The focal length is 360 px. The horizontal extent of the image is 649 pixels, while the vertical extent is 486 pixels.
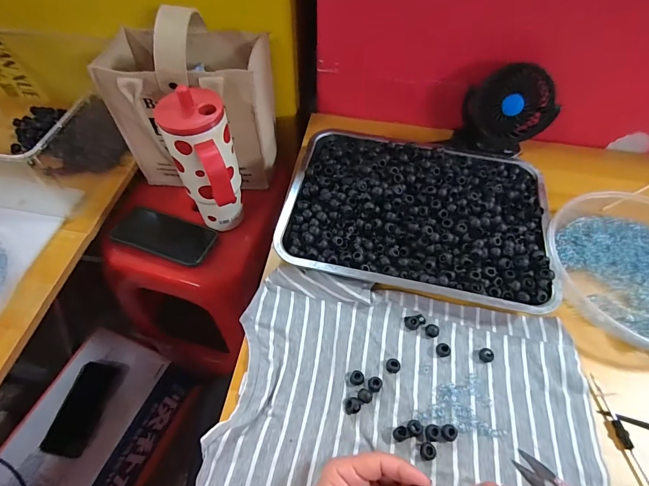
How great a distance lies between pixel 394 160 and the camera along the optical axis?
1.710 ft

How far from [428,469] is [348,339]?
148 mm

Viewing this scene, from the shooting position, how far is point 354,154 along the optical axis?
1.782ft

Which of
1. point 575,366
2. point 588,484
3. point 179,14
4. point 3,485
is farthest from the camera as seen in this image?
point 3,485

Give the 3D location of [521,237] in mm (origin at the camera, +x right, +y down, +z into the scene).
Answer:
(251, -7, 469)

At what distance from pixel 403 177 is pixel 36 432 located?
791 mm

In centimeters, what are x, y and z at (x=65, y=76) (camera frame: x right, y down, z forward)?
(-53.5, -34.4, 73.9)

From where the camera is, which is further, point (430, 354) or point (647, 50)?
point (647, 50)

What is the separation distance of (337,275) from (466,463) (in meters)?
0.23

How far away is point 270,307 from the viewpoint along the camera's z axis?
17.47 inches

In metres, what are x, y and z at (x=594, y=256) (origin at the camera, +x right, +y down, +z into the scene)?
(0.353, 0.019, 0.484)

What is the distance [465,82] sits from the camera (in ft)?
1.87

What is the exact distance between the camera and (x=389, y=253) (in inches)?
18.72

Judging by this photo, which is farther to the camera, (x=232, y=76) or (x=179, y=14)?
(x=232, y=76)

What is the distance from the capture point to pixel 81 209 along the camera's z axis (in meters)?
0.58

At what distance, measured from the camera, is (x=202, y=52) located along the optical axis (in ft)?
1.86

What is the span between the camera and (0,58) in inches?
25.94

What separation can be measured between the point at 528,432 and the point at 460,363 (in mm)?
88

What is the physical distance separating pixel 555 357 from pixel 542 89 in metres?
0.36

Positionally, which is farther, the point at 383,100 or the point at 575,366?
the point at 383,100

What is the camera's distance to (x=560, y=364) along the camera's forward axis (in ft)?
1.34

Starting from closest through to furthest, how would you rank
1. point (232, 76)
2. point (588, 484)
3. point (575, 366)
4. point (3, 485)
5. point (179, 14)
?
point (588, 484) → point (575, 366) → point (179, 14) → point (232, 76) → point (3, 485)

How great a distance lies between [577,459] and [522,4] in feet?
1.80
